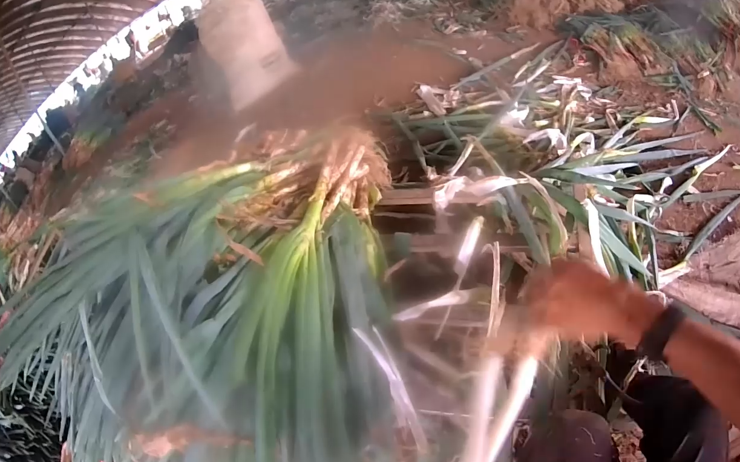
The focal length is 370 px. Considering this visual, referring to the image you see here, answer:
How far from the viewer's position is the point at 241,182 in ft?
2.211

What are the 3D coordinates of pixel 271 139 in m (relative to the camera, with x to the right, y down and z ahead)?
(-0.275, -0.247, 0.977)

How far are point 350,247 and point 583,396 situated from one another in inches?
19.19

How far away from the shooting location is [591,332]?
1.106 feet

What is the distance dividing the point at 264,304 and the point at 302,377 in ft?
0.410

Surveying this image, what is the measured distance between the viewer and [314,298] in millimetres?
582

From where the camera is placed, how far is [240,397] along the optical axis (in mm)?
472

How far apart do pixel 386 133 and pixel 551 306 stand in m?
1.194

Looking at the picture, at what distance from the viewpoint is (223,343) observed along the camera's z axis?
48.4cm

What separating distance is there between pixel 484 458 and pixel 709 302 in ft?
2.653

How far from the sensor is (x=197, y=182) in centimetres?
60.0

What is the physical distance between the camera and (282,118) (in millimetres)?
1944

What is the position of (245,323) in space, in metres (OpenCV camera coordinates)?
(-0.181, 0.128, 0.504)

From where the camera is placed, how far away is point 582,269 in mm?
358

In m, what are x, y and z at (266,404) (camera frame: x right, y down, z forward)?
(-0.160, 0.248, 0.491)

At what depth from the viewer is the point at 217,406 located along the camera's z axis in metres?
0.452
